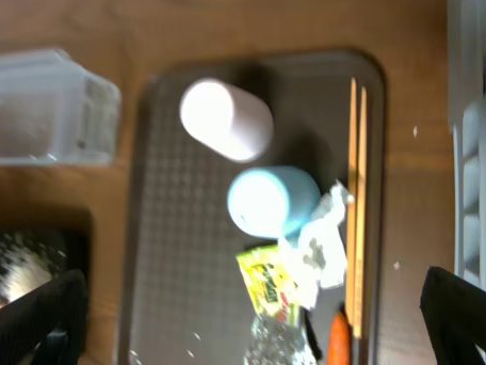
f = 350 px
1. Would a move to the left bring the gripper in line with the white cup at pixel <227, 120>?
Yes
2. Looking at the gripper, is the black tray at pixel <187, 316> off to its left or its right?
Left, no doubt.
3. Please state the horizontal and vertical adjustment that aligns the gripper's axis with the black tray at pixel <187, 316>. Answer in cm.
Move the gripper 8.1 centimetres left and 24.8 centimetres down.
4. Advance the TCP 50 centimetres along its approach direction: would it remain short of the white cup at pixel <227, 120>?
No
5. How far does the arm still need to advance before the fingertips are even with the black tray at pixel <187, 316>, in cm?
I'd say 22.2 centimetres.
